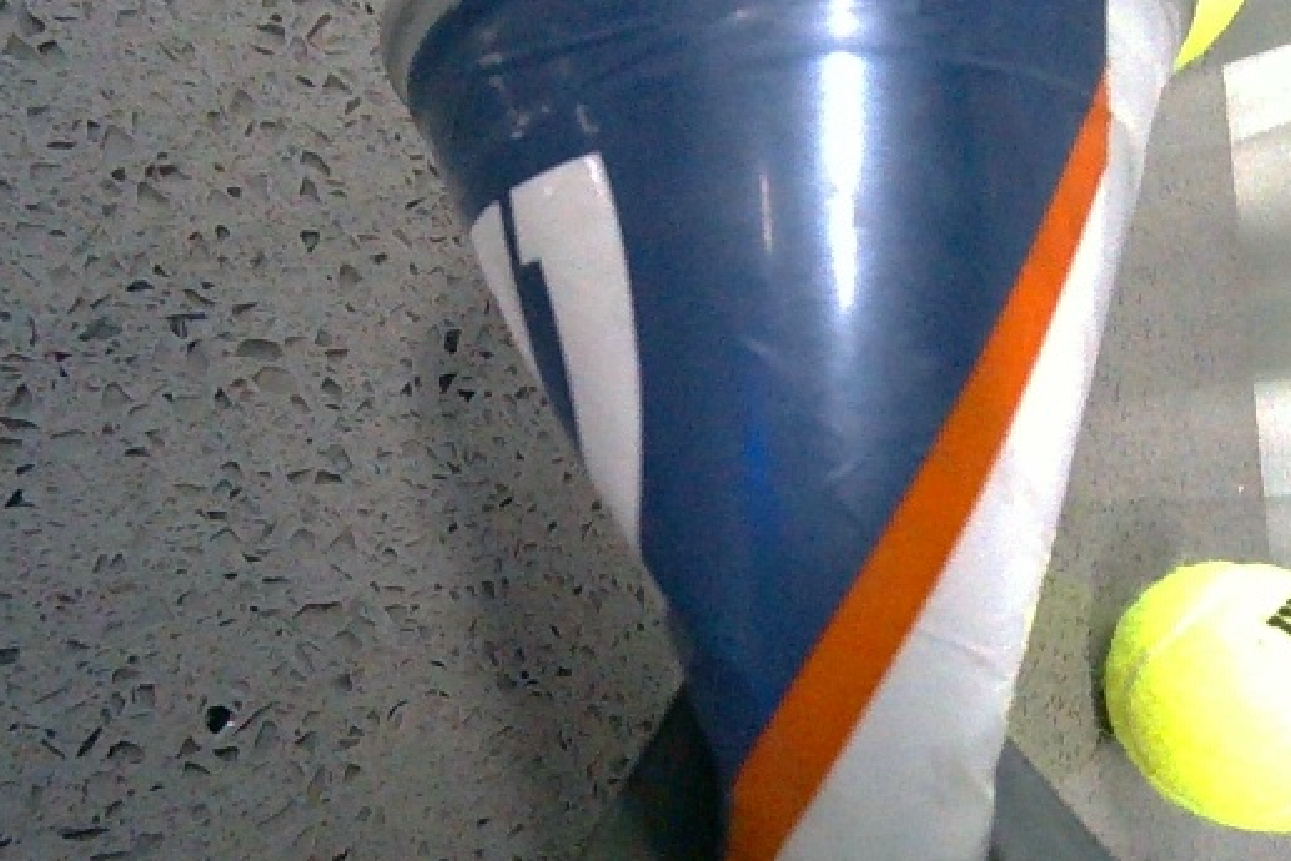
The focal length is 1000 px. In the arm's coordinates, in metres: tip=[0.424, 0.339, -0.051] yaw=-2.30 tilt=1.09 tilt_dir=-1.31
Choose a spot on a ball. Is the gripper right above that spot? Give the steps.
Ball: pixel (1247, 680)
Where the gripper would land: (497, 668)
Gap right in the image ≈ 0.188 m
Gap up in the image ≈ 0.007 m
Image right, in the arm's axes = (cos(yaw), sin(yaw)) = (cos(-2.30), sin(-2.30)) = (-0.666, -0.746)
Image up, in the arm's axes = (-sin(yaw), cos(yaw)) = (0.746, -0.666)
Move = gap right * image right + gap up * image up = 0.188 * (-0.666, -0.746) + 0.007 * (0.746, -0.666) = (-0.120, -0.145) m
Goal = tip + move = (0.424, 0.339) + (-0.120, -0.145) = (0.304, 0.194) m
Length of the move = sqrt((-0.120)^2 + (-0.145)^2) = 0.188 m
Lined up (within 0.02 m)? 0.188 >= 0.02, so no
